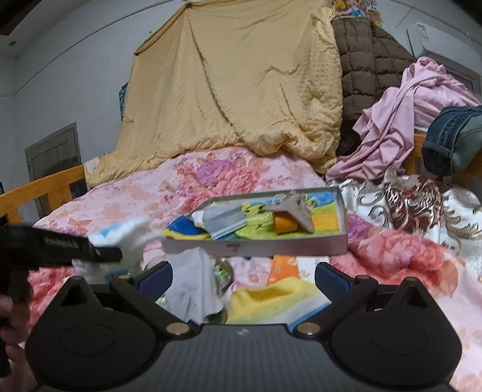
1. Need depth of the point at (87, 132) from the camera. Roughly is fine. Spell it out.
one thousand three hundred thirty millimetres
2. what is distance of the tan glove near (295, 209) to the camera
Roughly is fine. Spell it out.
four hundred three millimetres
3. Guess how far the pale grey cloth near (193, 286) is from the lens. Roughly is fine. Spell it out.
two hundred twenty-two millimetres
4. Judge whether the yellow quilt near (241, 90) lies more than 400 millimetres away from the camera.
yes
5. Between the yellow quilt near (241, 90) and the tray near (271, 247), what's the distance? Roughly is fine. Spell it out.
eight hundred seventy-one millimetres
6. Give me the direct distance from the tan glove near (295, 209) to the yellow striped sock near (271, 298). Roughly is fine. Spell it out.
two hundred twenty-one millimetres
